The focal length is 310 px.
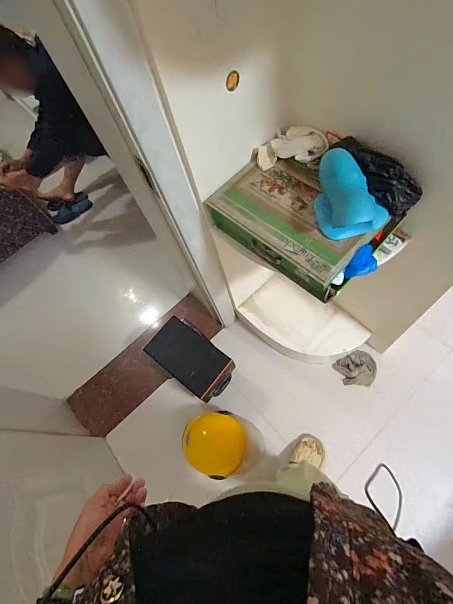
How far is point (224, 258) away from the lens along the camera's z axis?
1.312m

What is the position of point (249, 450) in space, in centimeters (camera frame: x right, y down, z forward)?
(8.8, 56.0, 117.6)

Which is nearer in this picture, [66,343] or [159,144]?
[159,144]

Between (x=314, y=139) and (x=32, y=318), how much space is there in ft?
5.994

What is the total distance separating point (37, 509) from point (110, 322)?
4.765 feet

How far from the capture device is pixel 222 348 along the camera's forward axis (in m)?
1.416

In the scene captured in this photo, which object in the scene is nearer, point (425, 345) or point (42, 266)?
point (425, 345)

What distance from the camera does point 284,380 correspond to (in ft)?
4.436

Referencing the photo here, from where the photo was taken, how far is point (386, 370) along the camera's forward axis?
4.166ft

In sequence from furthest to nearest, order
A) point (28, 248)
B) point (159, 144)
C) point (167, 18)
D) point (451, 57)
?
point (28, 248)
point (451, 57)
point (159, 144)
point (167, 18)

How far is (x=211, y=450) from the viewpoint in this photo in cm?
114.1

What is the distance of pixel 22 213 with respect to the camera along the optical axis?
1649 mm

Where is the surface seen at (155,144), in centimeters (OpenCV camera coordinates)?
(-14.6, -32.3, 64.1)

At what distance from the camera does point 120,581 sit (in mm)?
228

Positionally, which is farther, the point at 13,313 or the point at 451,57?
the point at 13,313

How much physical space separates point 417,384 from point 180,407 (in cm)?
95.6

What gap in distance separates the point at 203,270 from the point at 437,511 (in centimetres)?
111.9

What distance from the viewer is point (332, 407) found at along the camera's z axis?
1.264 m

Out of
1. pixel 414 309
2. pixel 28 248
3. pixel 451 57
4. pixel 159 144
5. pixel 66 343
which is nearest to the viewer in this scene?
pixel 159 144

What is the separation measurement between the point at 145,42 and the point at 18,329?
1820 mm

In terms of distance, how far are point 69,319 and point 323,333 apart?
1536mm

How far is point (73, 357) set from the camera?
1.978m

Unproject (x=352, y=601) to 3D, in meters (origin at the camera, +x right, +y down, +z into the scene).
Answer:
(0.077, 0.184, 0.192)
